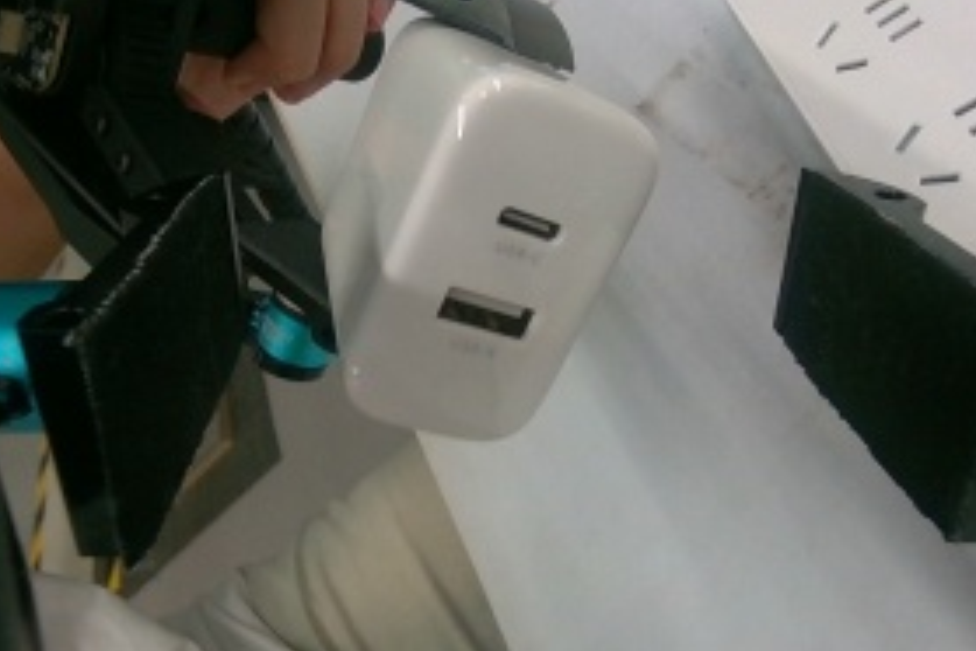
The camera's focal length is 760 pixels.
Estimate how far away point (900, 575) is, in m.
0.17
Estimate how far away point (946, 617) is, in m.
0.16
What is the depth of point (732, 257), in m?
0.23
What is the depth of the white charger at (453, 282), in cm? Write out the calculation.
True span ~ 4.9 cm
Endpoints: (398, 422), (540, 68)
Span in the image = sqrt((540 - 398)**2 + (422 - 68)**2) = 381 px
Distance = focal length * true span / span in the image = 760 * 4.9 / 381 = 9.8 cm
